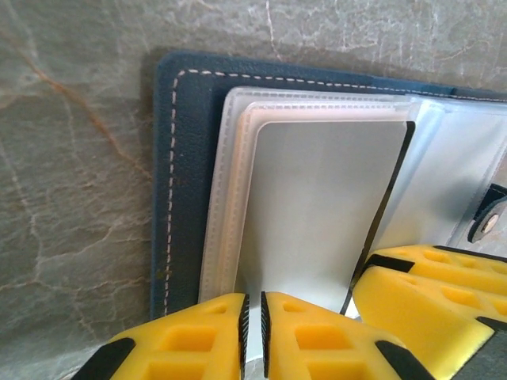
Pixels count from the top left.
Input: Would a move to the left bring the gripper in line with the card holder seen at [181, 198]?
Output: Yep
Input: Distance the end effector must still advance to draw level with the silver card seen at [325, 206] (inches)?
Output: 0.5 in
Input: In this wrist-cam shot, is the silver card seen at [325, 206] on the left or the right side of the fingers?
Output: Right
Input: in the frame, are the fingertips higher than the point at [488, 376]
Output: Yep
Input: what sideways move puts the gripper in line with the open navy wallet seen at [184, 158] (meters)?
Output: 0.016 m to the left
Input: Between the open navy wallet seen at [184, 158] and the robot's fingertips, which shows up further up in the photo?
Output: The open navy wallet seen at [184, 158]
